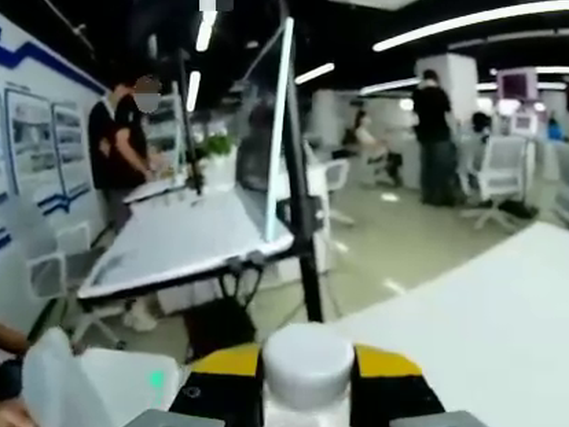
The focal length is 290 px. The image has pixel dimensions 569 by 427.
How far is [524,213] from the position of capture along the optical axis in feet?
7.301

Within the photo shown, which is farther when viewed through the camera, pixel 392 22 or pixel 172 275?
pixel 392 22

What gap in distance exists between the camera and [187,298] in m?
1.705

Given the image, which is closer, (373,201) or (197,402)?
(197,402)

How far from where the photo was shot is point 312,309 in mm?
540

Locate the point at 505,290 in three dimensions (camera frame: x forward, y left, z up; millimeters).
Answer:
(365, -361, -127)

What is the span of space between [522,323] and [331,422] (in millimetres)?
298

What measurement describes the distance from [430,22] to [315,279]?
4272 mm

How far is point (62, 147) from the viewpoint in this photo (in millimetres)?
2660

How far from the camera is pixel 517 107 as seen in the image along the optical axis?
217.9cm

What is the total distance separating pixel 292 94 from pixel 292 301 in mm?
1515

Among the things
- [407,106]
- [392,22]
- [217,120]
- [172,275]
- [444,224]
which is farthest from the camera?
[217,120]

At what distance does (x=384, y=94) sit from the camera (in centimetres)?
441.5

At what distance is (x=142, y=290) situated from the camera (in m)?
0.289

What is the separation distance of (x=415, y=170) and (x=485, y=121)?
1590mm

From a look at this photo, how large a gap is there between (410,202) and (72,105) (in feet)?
15.280

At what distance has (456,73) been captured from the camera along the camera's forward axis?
3968mm

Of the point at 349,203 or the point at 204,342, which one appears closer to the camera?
the point at 204,342

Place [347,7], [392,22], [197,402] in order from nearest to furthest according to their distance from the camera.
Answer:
1. [197,402]
2. [347,7]
3. [392,22]

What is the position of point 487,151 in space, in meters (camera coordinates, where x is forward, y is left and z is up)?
(2.055, -1.765, 0.556)

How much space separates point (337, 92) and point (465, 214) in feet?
9.602

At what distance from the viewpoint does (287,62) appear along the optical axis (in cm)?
26.7

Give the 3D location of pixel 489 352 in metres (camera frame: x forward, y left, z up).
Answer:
(0.262, -0.251, -0.173)
